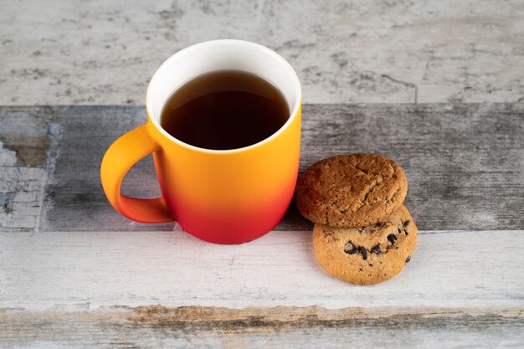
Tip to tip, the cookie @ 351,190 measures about 6.4 centimetres.
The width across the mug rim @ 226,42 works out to 8.3 centimetres.
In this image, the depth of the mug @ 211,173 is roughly 55.4 centimetres.
